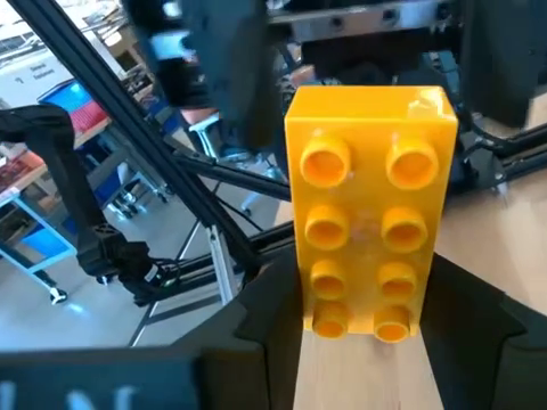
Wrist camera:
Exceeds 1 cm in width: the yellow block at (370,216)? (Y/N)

Y.

